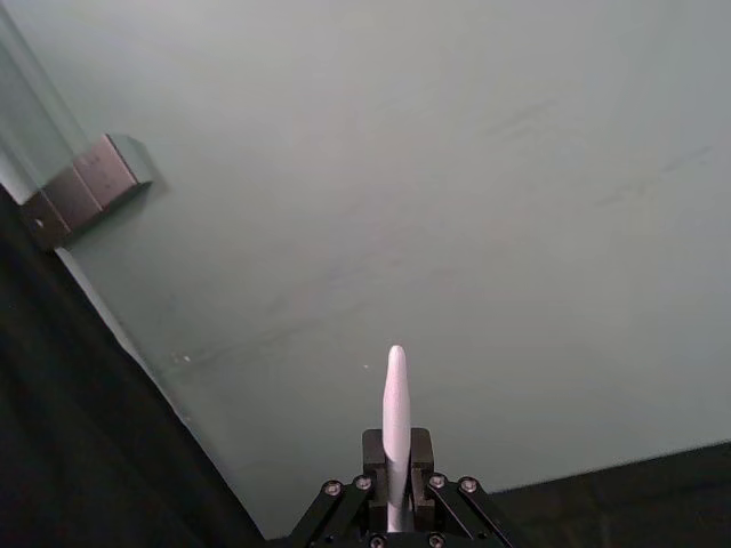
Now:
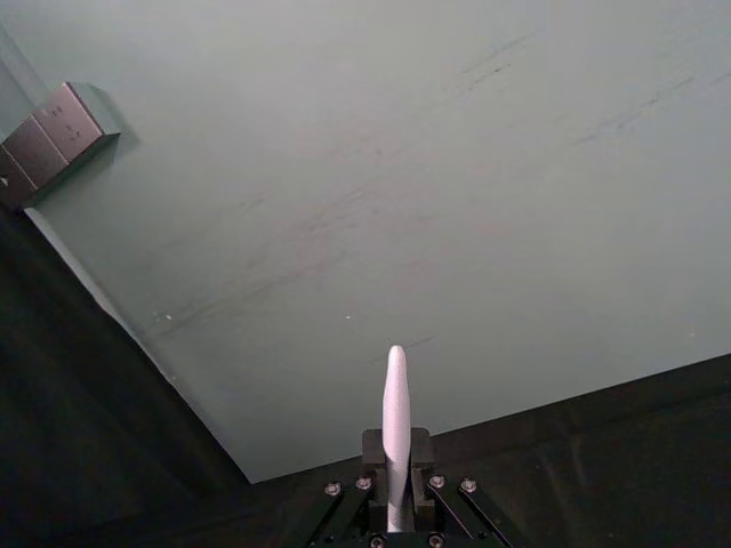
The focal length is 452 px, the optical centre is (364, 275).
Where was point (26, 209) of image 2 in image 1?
[57, 249]
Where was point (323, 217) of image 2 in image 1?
[345, 267]
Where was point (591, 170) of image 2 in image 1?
[611, 231]
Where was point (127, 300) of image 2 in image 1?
[147, 341]
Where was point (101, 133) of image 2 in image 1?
[135, 181]
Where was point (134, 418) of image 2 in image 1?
[146, 460]
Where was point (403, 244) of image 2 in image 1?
[423, 297]
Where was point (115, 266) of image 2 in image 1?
[138, 307]
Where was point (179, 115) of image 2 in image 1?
[210, 166]
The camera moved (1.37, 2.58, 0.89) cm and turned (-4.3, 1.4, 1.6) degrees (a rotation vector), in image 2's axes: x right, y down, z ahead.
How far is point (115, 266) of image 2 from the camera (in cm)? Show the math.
Same point in image 1: (138, 307)
Lens distortion: small
With the camera's turn undone = (138, 307) rotated by (4.3, -1.4, -1.6) degrees = (125, 280)
Disparity in y = 280 - 266 = 14 px
Pixels from centre = 280 - 275 = 5 px
Depth = (focal length * move down - pixels from centre * move ahead) / disparity = (452 * 2.58 - 5 * 0.89) / 14 = (1166.16 - 4.45) / 14 = 1161.71 / 14 = 83.0 cm
